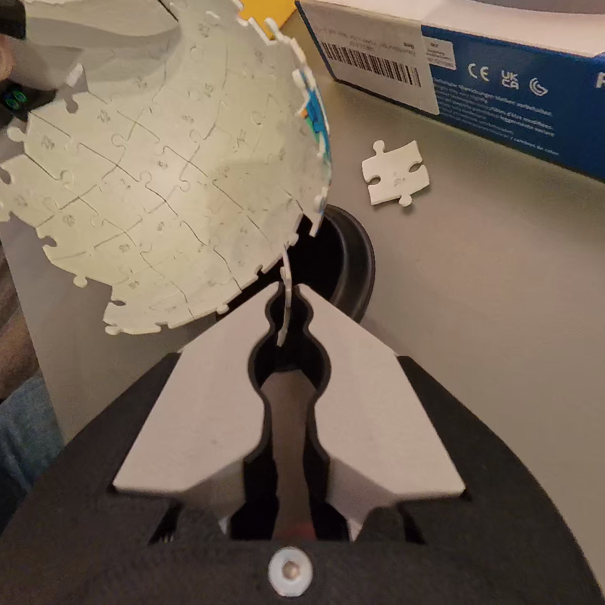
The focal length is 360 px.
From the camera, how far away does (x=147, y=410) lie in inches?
3.01

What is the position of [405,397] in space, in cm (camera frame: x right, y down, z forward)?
(2.3, 2.2, 8.3)

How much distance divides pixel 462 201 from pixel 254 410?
0.431ft

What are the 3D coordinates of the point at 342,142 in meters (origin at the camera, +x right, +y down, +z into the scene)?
(0.020, -0.087, 0.204)

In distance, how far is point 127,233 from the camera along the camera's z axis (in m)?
0.18

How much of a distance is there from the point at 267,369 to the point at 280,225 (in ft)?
0.28

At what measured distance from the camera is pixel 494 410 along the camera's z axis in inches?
5.00

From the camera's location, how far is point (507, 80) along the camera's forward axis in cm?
13.2

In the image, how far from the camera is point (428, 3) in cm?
14.1

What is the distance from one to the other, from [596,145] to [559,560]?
0.13 metres

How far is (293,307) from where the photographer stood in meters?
0.13

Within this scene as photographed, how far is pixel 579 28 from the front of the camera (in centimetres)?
11.0

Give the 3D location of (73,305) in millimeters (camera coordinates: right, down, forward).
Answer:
(-180, 3, 276)

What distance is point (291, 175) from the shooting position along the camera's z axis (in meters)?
0.16

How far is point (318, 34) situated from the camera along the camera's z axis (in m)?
0.20

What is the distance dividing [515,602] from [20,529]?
7.3 cm
